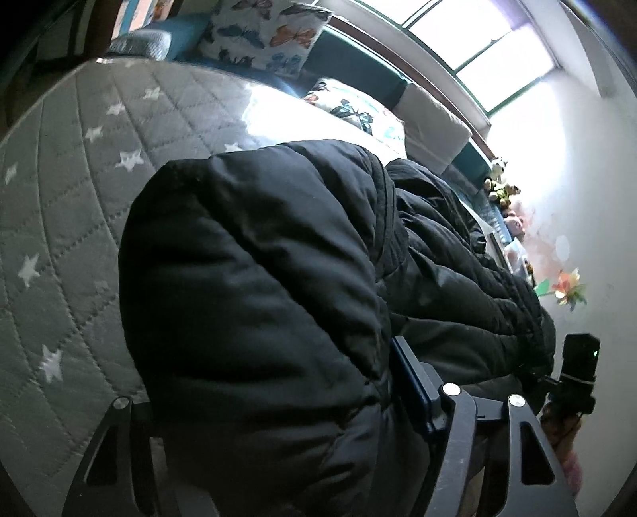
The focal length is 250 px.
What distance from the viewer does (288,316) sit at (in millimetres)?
72

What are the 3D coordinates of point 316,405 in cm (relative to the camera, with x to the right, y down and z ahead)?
(-0.1, 3.9, 6.5)

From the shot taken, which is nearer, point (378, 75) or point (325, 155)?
point (325, 155)

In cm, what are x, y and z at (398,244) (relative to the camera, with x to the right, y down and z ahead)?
(4.8, -1.7, 14.0)

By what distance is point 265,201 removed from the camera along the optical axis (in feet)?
0.258

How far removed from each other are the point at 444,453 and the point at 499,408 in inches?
1.59

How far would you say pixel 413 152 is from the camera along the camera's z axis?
169.8 centimetres

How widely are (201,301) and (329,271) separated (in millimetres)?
42

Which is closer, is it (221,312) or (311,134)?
(221,312)

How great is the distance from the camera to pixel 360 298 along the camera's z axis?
8.5 cm

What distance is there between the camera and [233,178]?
0.077 meters

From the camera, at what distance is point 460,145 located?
1.666 meters

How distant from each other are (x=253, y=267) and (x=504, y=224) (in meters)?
2.692

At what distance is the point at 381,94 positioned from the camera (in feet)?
4.765

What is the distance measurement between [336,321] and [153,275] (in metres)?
0.061

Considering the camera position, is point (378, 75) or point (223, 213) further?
point (378, 75)

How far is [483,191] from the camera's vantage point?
218.9 centimetres

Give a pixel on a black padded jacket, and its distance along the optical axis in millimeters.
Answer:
(254, 302), 68 millimeters
